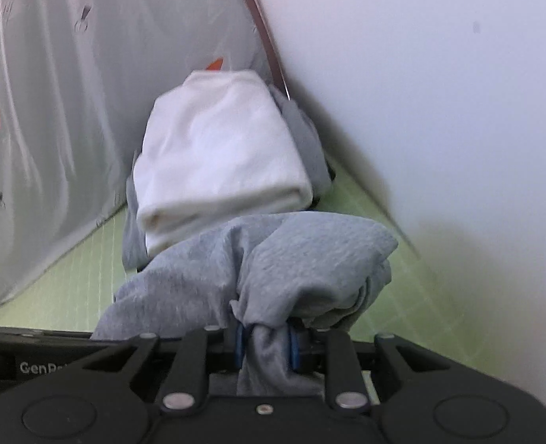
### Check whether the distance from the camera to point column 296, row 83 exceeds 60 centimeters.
no

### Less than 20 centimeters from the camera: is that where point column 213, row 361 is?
yes

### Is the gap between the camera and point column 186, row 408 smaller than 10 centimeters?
yes

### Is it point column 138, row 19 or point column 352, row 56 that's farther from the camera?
point column 138, row 19

